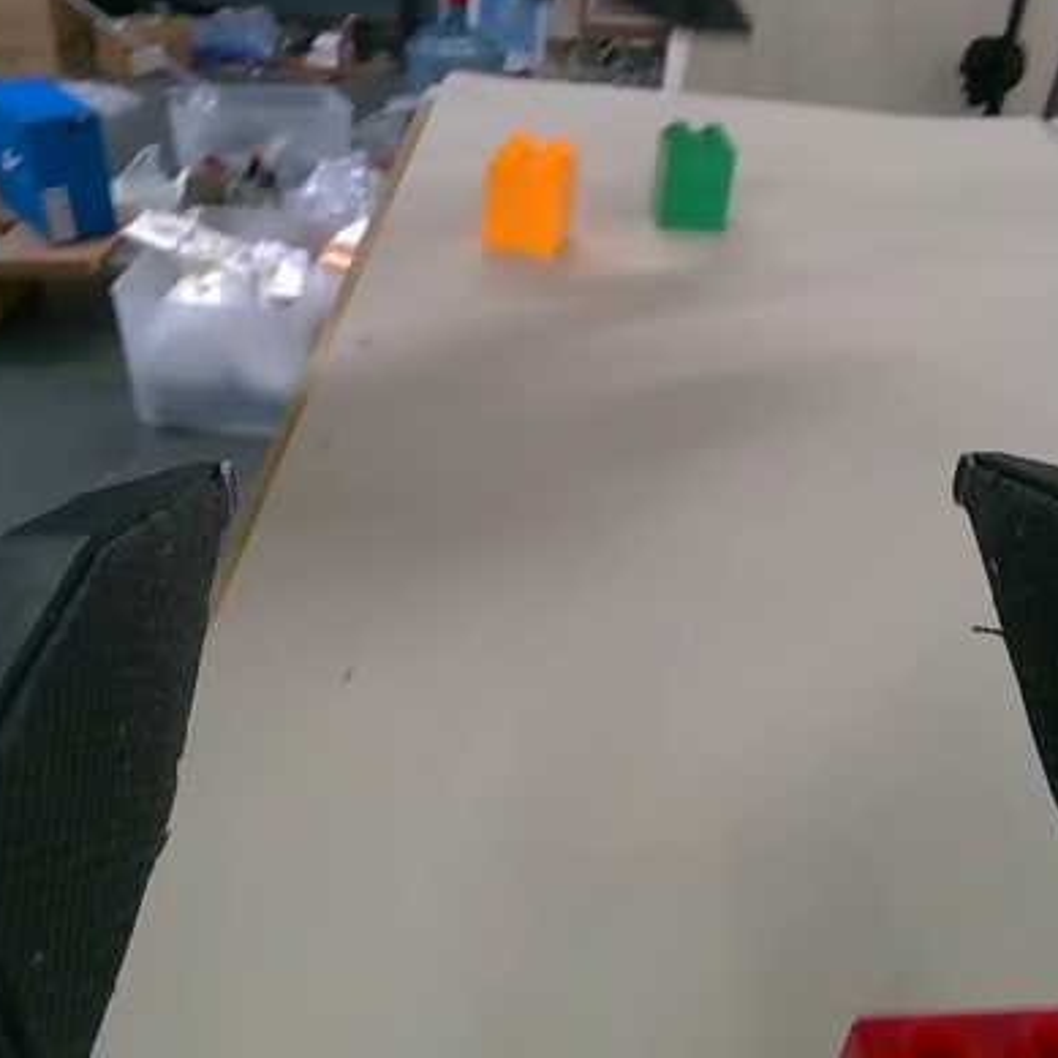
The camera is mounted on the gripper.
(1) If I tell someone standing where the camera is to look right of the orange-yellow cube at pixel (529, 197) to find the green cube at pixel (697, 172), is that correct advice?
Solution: yes
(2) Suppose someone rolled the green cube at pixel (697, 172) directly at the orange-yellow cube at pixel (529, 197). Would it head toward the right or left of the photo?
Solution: left
